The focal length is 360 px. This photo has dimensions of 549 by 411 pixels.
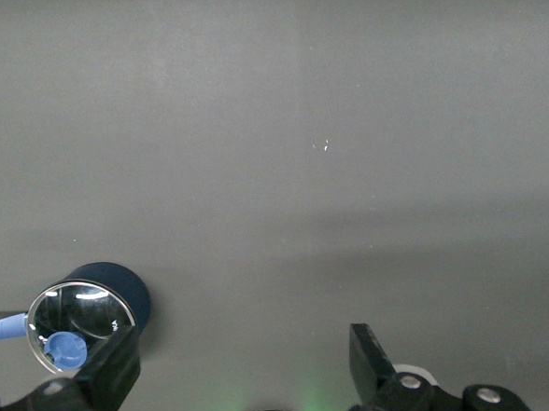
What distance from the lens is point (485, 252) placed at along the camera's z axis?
61.8cm

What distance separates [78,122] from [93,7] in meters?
0.168

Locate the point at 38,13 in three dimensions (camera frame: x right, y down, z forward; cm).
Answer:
(-34.5, -28.1, 52.4)

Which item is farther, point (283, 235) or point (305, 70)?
point (283, 235)

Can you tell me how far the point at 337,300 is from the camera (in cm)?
63.7

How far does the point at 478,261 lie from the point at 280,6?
1.719 ft

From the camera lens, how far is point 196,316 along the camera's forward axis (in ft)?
2.110

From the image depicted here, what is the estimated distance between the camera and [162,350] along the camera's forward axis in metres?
0.661

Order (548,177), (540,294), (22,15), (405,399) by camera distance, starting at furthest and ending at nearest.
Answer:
(540,294) > (548,177) > (22,15) > (405,399)

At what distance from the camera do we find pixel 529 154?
0.578 metres

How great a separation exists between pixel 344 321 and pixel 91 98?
1.840ft

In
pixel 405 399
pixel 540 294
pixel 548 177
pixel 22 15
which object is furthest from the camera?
pixel 540 294

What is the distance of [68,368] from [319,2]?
655mm

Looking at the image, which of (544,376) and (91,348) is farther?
(544,376)

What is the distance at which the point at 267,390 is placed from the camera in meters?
0.681

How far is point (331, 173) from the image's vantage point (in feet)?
1.915

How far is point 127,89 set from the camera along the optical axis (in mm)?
550

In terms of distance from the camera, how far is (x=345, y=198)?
59.4cm

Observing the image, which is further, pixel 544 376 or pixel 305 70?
pixel 544 376

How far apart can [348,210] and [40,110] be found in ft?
1.684

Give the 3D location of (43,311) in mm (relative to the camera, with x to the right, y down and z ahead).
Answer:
(-362, 167, 553)

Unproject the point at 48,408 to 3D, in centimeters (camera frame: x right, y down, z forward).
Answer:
(-6.0, 5.4, 9.4)

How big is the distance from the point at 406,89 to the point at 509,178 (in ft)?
0.741
